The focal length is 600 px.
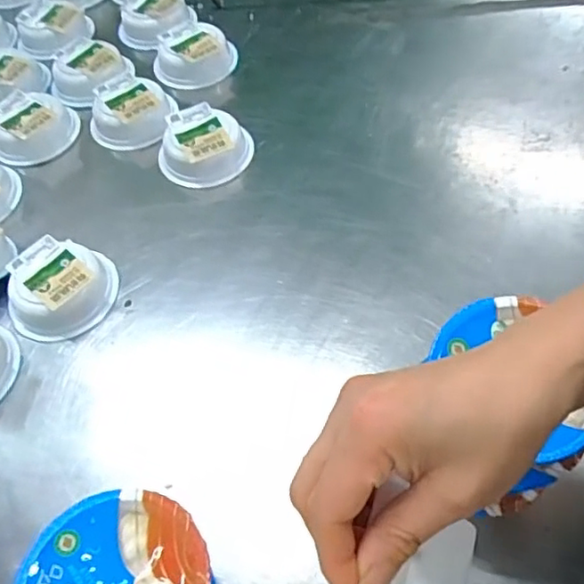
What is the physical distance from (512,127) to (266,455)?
0.472 meters

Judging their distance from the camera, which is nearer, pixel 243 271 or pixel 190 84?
pixel 243 271

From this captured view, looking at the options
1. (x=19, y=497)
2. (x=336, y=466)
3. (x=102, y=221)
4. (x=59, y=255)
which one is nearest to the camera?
(x=336, y=466)

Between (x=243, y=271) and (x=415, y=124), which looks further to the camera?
(x=415, y=124)

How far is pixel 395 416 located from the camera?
236 millimetres

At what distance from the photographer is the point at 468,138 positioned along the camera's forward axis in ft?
2.299

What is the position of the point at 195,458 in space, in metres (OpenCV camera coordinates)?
(-0.086, 0.147, 0.536)

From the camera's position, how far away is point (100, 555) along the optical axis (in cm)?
37.7

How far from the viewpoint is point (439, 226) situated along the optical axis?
25.22 inches

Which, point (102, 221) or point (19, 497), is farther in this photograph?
point (102, 221)

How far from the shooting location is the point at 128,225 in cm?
69.0

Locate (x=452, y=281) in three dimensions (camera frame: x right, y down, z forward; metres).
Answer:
(0.160, -0.010, 0.599)

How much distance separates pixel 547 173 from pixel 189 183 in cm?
40.4

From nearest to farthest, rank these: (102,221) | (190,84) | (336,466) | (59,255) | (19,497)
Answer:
(336,466) → (19,497) → (59,255) → (102,221) → (190,84)

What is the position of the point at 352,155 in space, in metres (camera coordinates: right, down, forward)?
(0.070, -0.158, 0.699)

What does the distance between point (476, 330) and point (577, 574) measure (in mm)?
201

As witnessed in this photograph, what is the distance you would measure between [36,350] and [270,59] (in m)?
0.491

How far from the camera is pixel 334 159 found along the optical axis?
0.697 meters

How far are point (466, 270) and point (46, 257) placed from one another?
1.387ft

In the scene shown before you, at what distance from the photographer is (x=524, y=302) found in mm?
429

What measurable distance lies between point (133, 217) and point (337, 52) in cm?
37.3

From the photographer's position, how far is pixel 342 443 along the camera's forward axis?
240 millimetres

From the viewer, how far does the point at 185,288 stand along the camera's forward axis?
2.060 ft
